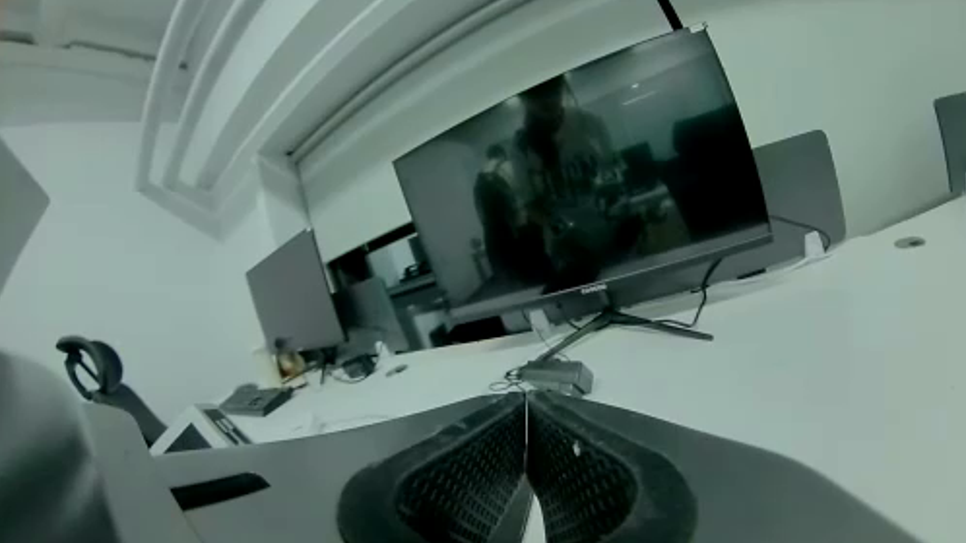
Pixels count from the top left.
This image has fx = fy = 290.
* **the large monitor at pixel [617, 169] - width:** 35.7 cm
